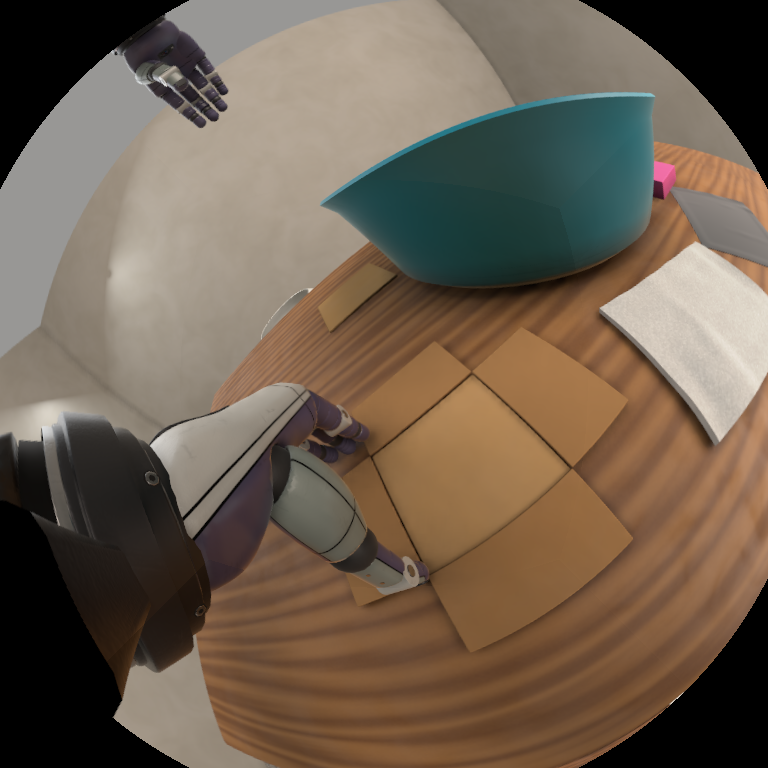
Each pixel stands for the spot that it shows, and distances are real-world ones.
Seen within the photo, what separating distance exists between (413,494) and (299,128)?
2.09 metres

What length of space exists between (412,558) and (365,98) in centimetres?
234.2

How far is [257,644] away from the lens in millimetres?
133

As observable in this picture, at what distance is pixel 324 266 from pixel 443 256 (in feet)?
5.84

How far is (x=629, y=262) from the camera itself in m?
0.14

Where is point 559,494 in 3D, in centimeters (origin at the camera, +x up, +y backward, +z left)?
(-5.7, -10.5, -9.1)

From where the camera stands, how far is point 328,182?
138.5 centimetres

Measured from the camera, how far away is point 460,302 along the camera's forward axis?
244 mm

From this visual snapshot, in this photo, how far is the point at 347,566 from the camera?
81 mm

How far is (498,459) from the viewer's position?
13.9cm

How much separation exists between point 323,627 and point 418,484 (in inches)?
5.31

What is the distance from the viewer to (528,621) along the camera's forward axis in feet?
0.24

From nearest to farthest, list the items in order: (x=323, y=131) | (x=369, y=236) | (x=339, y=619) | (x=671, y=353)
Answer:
(x=671, y=353) < (x=339, y=619) < (x=369, y=236) < (x=323, y=131)

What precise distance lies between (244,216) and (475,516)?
1.96 meters

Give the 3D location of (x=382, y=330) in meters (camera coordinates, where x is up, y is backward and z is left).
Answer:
(0.062, -0.294, 0.002)

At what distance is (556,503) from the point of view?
10.3cm

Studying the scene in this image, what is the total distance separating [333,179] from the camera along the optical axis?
1.38 meters

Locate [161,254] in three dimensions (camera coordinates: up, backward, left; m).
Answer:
(0.907, -1.177, 1.558)

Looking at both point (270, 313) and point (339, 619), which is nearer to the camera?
point (339, 619)

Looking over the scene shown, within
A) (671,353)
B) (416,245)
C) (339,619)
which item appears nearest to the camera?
(671,353)

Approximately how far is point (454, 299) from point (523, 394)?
140 millimetres

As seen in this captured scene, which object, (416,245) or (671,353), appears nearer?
(671,353)
